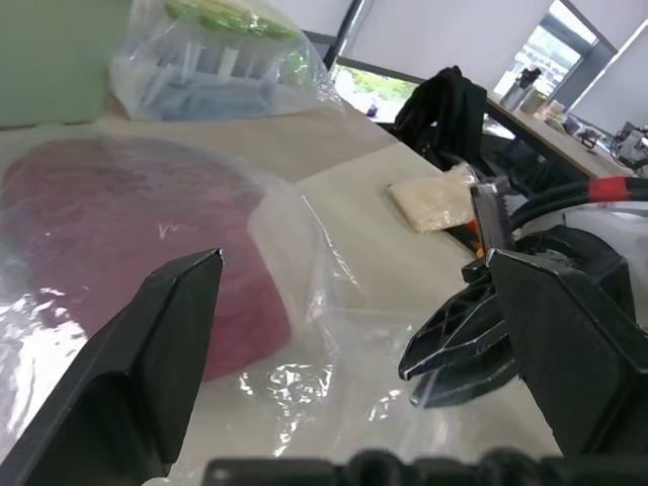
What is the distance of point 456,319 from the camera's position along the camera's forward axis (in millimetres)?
148

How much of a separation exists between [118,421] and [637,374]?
0.256 feet

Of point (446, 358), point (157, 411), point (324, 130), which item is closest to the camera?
point (157, 411)

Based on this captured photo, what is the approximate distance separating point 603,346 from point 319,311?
25.0 centimetres

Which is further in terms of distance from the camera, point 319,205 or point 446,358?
point 319,205

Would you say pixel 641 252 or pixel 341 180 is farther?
pixel 341 180

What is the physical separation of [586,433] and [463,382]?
0.080 m

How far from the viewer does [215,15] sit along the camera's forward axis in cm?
36.7

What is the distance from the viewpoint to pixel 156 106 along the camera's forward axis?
0.375m

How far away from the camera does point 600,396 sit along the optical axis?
63mm

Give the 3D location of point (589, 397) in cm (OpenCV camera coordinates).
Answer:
(4.5, 2.6, 6.5)

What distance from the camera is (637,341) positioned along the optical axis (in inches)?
2.43

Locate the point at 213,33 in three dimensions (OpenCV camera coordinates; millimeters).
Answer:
(-106, -203, 379)

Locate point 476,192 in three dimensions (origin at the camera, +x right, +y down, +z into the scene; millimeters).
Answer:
(71, -24, 185)

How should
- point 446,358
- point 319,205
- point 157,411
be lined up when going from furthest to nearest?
point 319,205 > point 446,358 > point 157,411

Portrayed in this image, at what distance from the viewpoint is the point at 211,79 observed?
41.2 centimetres

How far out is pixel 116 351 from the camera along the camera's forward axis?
6.1 centimetres

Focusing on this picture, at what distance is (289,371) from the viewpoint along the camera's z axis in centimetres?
25.7

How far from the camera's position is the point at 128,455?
62mm

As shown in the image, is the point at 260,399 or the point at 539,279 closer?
the point at 539,279

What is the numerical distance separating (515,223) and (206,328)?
0.161 m

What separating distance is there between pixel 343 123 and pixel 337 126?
0.027 metres

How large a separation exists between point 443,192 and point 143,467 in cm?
50.8
